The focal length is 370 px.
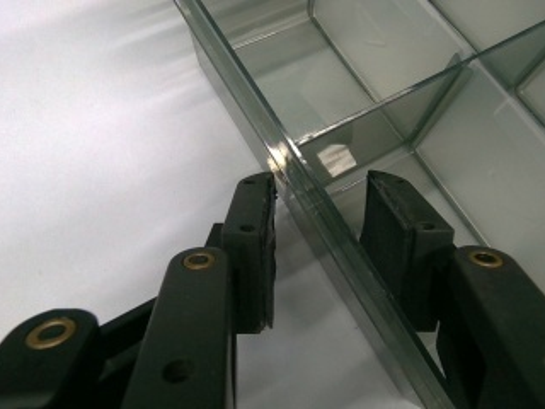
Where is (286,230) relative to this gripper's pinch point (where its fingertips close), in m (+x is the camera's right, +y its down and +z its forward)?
(-0.013, 0.006, 0.002)

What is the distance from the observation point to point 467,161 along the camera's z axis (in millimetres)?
100

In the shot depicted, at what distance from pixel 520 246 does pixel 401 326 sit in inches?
2.32

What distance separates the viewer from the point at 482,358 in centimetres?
5.5

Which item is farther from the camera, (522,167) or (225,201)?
(225,201)

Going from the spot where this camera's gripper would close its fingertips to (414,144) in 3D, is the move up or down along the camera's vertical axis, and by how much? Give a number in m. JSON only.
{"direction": "up", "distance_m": 0.022}

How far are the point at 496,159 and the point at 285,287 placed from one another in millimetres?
66

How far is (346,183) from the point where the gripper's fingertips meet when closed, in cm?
1.3

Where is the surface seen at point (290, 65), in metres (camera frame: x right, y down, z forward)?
(0.007, -0.050, 0.134)

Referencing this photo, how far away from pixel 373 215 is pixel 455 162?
36 mm

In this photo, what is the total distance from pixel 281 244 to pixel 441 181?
55 millimetres

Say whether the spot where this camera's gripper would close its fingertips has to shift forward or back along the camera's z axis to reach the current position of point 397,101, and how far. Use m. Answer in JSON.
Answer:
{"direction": "back", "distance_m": 0.029}

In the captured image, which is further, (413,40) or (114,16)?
(114,16)

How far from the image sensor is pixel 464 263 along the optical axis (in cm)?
6.4

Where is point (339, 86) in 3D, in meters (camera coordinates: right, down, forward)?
(0.024, -0.042, 0.131)

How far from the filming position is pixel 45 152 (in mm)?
123

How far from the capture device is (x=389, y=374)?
98 mm

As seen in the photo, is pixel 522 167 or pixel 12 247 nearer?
pixel 522 167

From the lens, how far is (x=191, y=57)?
0.446ft

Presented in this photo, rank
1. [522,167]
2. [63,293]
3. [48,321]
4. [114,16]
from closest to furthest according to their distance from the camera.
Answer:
1. [48,321]
2. [522,167]
3. [63,293]
4. [114,16]

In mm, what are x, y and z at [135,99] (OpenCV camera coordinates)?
(-47, -36, 130)

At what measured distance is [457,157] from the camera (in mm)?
103

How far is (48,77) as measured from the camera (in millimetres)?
133

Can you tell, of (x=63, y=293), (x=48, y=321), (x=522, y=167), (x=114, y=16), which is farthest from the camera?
(x=114, y=16)

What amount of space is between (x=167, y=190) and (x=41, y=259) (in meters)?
0.040

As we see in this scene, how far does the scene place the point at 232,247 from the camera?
7.2 cm

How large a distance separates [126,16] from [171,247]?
3.66 inches
